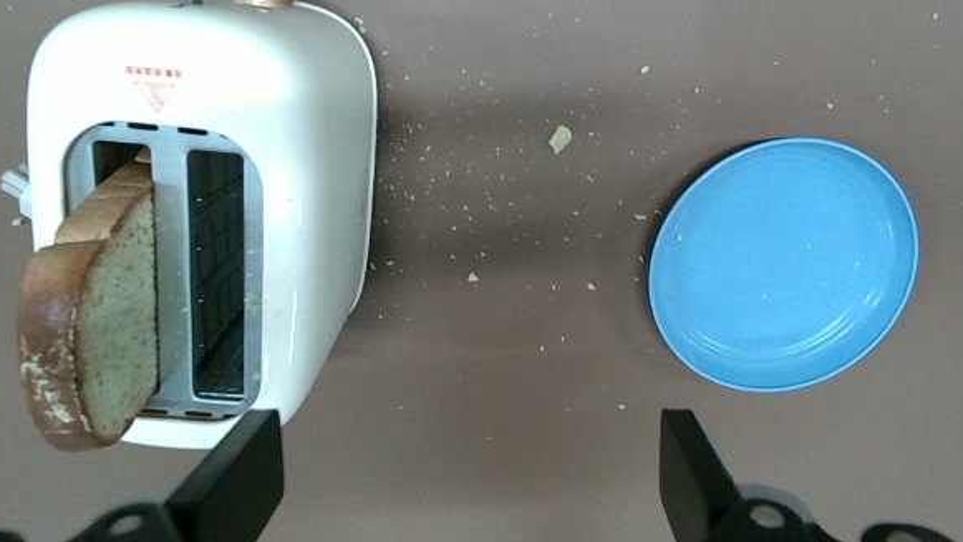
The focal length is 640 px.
the blue plate width estimate	0.196 m
object length the bread slice	0.100 m
